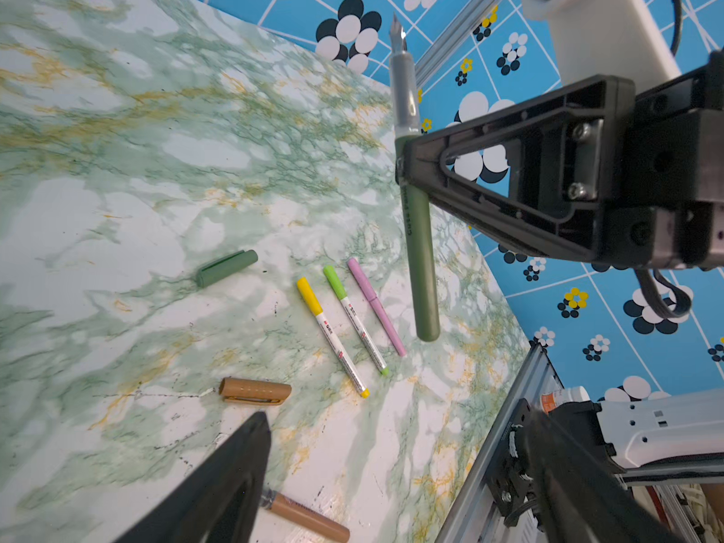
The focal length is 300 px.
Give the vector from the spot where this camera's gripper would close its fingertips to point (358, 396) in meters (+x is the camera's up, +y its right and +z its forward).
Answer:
(-0.081, -0.012, 0.247)

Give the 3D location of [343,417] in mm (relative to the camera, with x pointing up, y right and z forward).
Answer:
(-138, -16, 323)

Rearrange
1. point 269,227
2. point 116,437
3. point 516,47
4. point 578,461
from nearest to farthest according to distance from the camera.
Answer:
point 578,461, point 116,437, point 269,227, point 516,47

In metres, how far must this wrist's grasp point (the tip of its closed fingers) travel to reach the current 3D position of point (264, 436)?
0.04

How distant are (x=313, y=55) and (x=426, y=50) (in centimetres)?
33.3

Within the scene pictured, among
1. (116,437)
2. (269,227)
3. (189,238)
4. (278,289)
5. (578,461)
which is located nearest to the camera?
(578,461)

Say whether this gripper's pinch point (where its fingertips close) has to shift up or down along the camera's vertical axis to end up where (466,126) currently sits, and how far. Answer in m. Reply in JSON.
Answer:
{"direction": "up", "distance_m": 0.097}

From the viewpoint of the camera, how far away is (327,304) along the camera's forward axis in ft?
1.20

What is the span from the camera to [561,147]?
0.11 metres

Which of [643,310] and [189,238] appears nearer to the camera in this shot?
[189,238]

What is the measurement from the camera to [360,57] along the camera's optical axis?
0.67 meters

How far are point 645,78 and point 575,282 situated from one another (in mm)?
653

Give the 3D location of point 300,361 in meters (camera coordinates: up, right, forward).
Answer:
(-0.083, -0.058, 0.319)

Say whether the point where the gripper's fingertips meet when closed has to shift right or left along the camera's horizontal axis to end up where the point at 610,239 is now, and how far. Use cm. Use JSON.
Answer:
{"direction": "right", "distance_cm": 8.0}

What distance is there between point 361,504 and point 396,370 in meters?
0.13

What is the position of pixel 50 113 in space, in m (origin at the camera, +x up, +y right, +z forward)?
(0.120, -0.248, 0.270)

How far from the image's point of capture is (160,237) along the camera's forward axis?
284 millimetres

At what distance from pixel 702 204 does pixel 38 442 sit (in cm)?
33.3

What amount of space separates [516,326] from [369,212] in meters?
0.44

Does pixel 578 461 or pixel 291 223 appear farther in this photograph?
pixel 291 223

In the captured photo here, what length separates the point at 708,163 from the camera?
3.16 inches

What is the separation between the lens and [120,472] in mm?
219

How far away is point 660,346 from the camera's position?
1.848 feet

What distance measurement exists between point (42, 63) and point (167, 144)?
0.10m

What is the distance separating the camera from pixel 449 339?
49.0 centimetres

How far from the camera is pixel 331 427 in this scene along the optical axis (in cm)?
31.1

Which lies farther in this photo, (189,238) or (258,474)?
(189,238)
